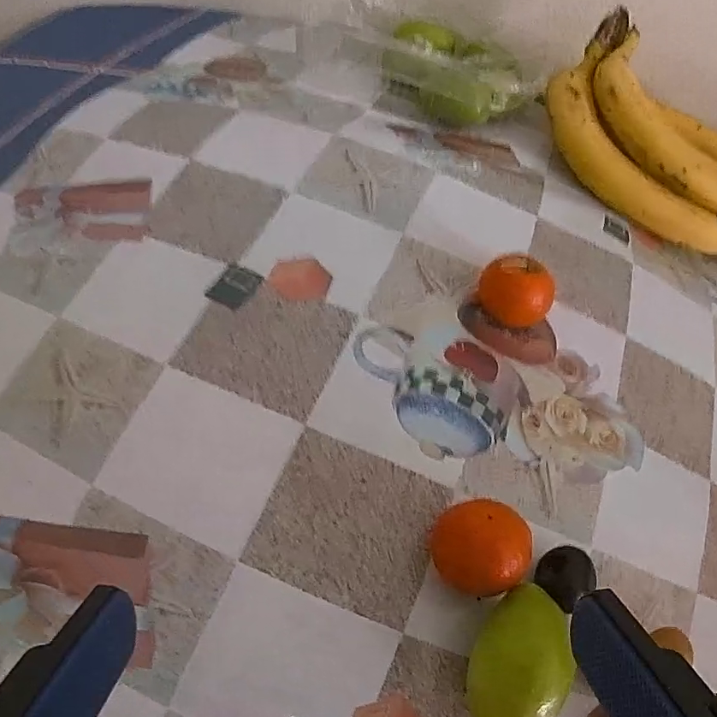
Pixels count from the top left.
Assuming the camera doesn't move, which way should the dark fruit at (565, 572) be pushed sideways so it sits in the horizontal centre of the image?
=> left
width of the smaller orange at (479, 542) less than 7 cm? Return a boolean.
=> true
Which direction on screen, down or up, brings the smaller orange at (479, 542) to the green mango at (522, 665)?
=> down
